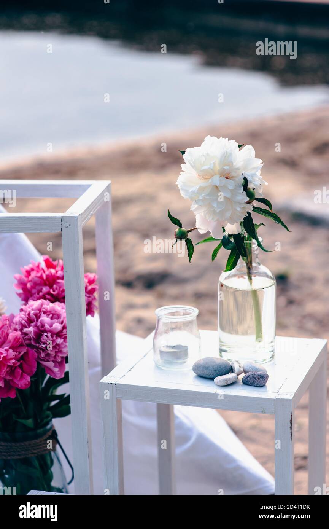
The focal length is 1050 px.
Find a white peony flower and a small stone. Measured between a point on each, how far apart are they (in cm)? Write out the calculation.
White peony flower: pixel (219, 184), depth ≈ 142.2 cm
Small stone: pixel (211, 367), depth ≈ 150.6 cm
Gap across the image ≈ 25.7 cm
Depth gap = 150.6 - 142.2 = 8.4 cm
Distance = sqrt(gap across the image^2 + depth gap^2) = sqrt(25.7^2 + 8.4^2) = 27.0 cm
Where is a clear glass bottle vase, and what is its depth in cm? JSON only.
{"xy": [247, 310], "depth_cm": 152.4}
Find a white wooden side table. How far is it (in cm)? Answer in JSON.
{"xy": [233, 397], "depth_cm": 145.6}
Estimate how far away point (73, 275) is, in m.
1.485
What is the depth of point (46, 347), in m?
1.568
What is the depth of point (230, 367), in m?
1.516
